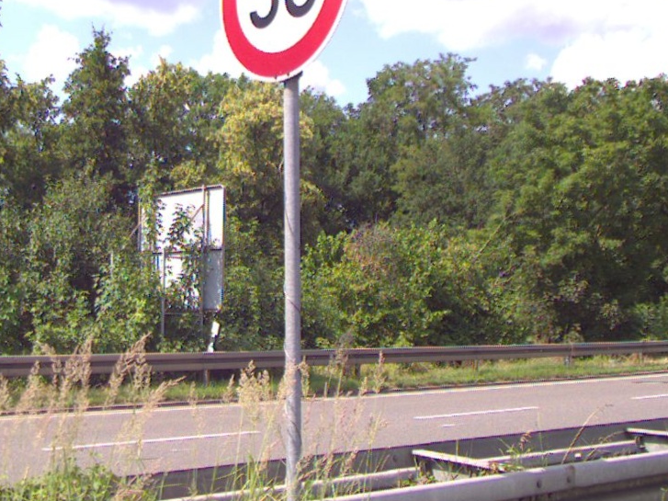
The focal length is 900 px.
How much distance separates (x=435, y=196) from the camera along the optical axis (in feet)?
181

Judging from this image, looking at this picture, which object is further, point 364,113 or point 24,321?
point 364,113

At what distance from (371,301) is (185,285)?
1024 centimetres

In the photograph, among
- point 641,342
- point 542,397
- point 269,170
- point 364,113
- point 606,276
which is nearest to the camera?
point 542,397

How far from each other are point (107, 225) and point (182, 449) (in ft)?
35.0

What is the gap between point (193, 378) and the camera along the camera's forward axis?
634 inches

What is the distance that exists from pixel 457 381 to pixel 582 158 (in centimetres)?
1308

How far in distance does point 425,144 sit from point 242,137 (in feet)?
53.5

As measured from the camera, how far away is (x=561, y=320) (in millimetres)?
31617

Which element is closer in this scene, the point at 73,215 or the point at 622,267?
the point at 73,215

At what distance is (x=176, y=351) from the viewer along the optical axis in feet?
51.9

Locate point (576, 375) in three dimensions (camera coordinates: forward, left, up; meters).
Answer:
(21.81, -5.21, -2.71)

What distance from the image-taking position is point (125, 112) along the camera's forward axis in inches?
1746

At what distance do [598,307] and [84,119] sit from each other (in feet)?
88.5

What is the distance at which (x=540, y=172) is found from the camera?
31151mm

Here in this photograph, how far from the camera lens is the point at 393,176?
195 feet

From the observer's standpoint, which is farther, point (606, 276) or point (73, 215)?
point (606, 276)

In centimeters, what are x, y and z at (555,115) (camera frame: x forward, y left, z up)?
(3333, -715, 432)

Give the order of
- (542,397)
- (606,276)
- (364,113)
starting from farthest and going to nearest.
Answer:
(364,113) → (606,276) → (542,397)

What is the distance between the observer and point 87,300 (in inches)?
697

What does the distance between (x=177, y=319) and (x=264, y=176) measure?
87.6 feet

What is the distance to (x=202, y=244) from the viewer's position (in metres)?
17.0

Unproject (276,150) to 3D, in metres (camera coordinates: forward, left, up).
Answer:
(48.22, 3.13, 5.03)
